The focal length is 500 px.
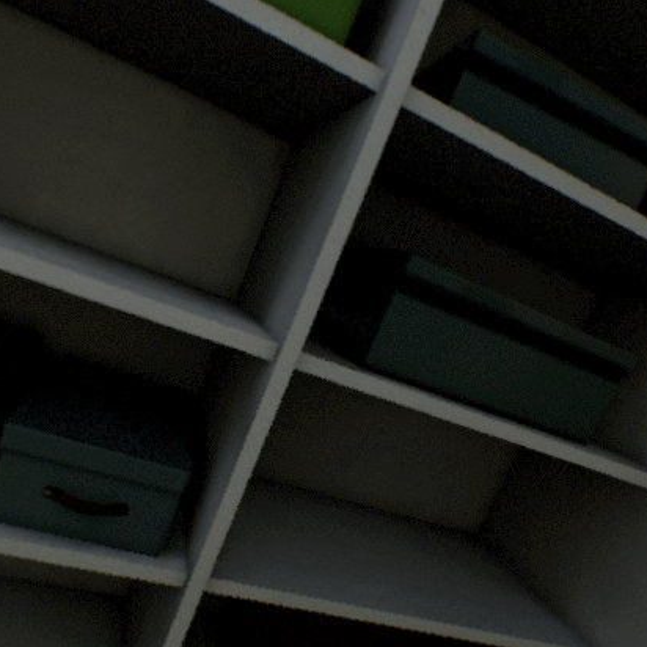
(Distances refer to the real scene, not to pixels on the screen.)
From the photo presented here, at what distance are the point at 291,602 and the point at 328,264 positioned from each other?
0.43m

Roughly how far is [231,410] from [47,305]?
1.22 feet

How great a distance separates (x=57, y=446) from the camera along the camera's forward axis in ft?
1.67

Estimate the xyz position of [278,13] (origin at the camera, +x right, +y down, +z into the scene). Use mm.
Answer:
(-45, -281, 492)

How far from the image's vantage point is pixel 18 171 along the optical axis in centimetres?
72

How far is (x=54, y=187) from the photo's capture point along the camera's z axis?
0.74 m

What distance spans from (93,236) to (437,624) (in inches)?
30.4

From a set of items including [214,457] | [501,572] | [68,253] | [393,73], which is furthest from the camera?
[501,572]

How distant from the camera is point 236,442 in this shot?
57cm

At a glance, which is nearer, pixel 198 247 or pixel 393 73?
pixel 393 73

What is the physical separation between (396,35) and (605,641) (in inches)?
36.1

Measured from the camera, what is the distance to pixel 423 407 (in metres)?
0.62

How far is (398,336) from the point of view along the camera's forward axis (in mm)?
638

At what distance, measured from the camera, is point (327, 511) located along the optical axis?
906mm

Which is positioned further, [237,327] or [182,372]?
[182,372]

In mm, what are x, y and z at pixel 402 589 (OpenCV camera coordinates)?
(117, 406, 743)

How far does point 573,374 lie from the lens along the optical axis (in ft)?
2.46

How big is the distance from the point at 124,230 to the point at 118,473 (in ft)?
1.34

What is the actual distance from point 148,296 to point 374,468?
0.65 m

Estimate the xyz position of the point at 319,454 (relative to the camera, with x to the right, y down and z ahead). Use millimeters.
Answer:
(-12, 259, 962)

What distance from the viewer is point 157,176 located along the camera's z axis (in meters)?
0.78

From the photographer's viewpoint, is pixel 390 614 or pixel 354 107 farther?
pixel 390 614

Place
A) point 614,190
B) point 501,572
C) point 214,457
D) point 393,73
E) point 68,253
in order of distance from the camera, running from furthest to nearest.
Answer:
point 501,572
point 614,190
point 214,457
point 68,253
point 393,73
